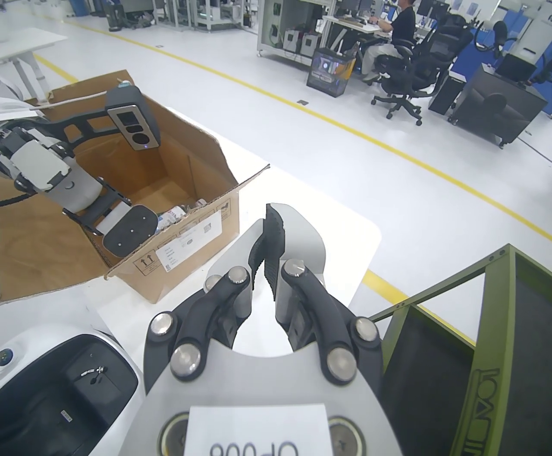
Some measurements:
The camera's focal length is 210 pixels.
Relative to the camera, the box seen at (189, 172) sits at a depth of 48 cm.
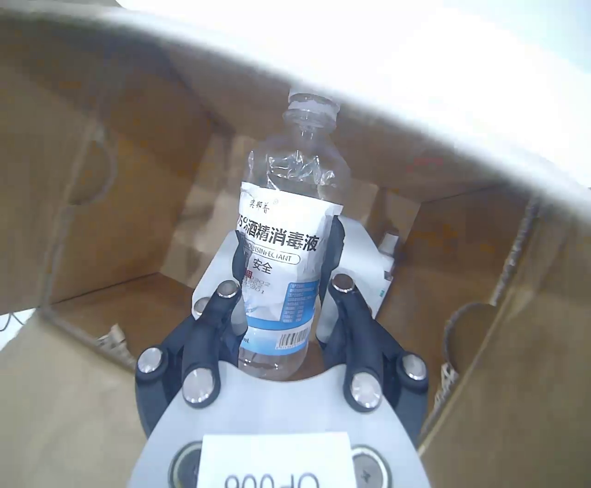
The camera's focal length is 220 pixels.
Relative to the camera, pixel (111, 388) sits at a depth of 14 cm.
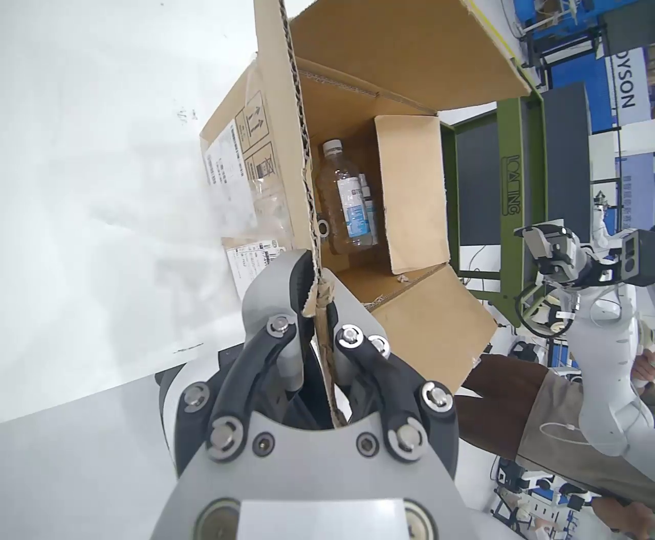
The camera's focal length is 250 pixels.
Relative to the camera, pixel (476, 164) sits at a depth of 102 cm.
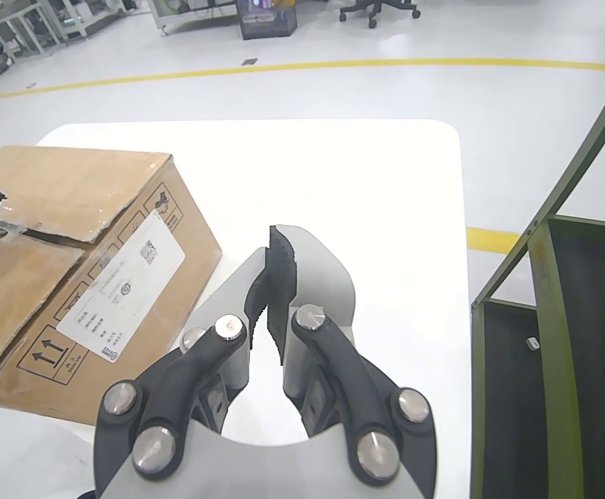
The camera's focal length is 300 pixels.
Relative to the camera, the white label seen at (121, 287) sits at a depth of 25 cm.
